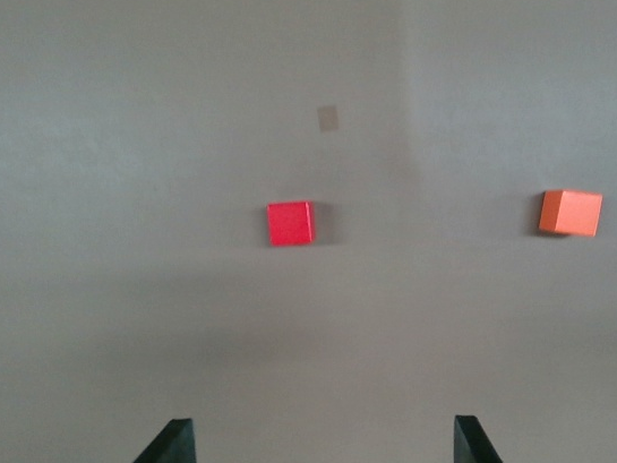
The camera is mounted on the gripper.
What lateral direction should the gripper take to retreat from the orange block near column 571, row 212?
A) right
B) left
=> B
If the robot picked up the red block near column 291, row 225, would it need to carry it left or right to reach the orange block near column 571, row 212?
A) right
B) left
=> A
